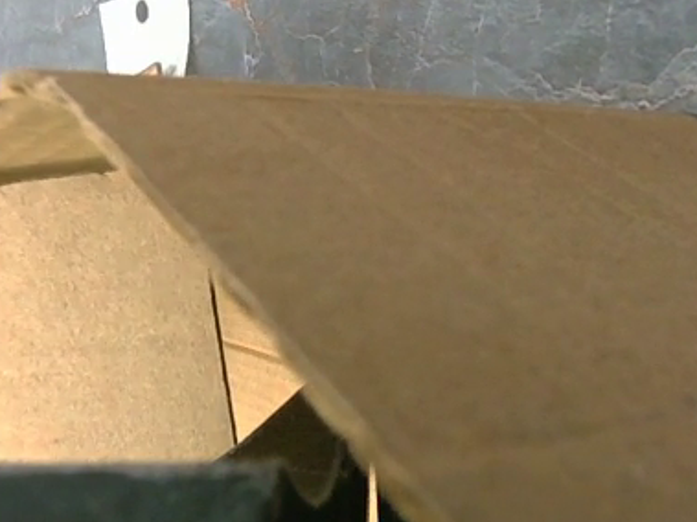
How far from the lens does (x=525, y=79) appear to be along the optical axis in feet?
0.41

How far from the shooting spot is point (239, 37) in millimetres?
205

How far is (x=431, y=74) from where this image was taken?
0.469 feet

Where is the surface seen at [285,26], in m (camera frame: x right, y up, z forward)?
(-0.016, 0.061, 0.185)

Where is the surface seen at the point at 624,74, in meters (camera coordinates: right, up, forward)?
(0.043, 0.029, 0.109)

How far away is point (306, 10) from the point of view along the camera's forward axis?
178mm

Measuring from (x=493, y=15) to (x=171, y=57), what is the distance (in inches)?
5.57

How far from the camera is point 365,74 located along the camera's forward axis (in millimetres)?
160

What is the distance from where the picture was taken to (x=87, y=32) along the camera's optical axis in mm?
314

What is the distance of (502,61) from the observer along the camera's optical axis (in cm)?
12.8

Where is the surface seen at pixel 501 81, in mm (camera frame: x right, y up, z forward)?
(28, 33, 129)

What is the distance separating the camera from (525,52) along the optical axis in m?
0.12

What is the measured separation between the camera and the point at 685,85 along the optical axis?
10.1 cm
